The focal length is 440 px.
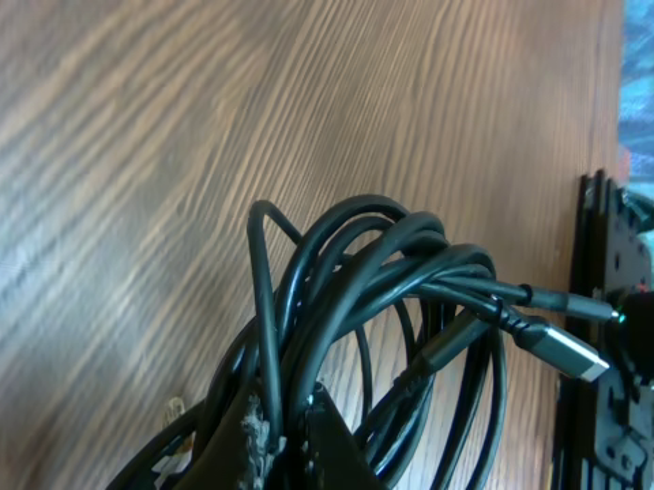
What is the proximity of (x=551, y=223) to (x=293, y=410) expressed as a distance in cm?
35.8

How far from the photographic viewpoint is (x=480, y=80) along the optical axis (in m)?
0.368

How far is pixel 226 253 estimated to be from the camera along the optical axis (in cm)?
20.5

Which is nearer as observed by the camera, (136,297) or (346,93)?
(136,297)

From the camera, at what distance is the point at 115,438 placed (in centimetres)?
16.1

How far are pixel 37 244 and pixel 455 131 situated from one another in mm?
280

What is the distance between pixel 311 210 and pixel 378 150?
70 mm

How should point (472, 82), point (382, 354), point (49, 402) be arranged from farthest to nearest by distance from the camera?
point (472, 82), point (382, 354), point (49, 402)

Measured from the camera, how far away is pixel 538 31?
17.74 inches

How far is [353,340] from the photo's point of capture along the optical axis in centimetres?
23.7

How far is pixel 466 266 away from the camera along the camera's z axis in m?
0.122

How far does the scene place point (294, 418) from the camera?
0.270ft

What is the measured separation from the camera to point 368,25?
30.2 cm

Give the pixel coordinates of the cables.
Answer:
(387, 259)

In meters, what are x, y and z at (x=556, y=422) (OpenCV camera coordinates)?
(0.161, 0.125, 0.323)

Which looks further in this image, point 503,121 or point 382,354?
point 503,121

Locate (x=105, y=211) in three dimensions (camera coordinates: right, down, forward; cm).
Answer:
(-9.2, -1.4, 17.6)

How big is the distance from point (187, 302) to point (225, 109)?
0.328 feet

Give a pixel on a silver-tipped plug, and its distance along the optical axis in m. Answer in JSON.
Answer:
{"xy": [567, 353], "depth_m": 0.127}
